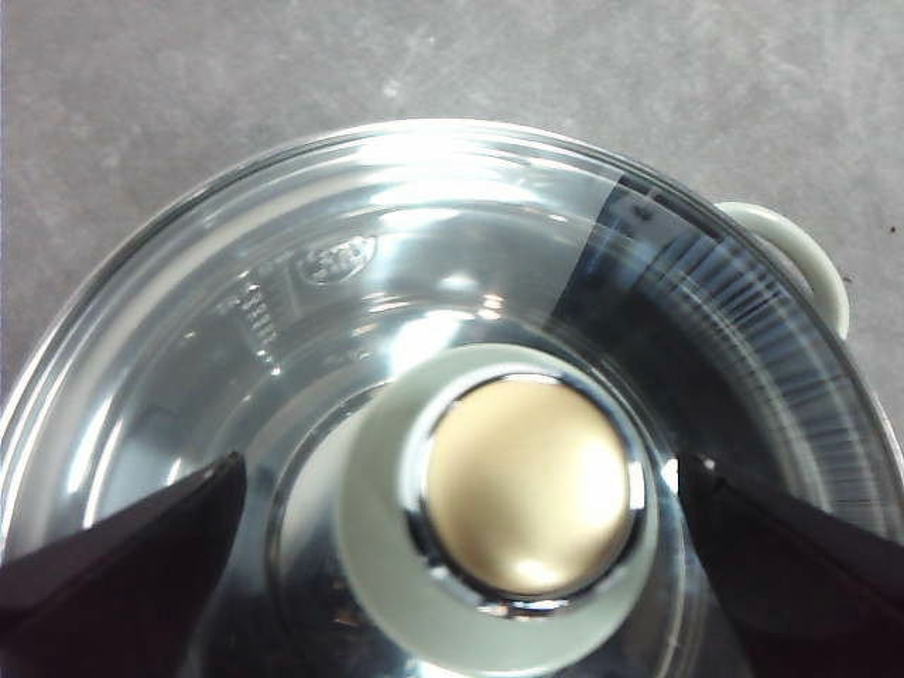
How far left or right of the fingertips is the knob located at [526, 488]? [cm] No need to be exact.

1 centimeter right

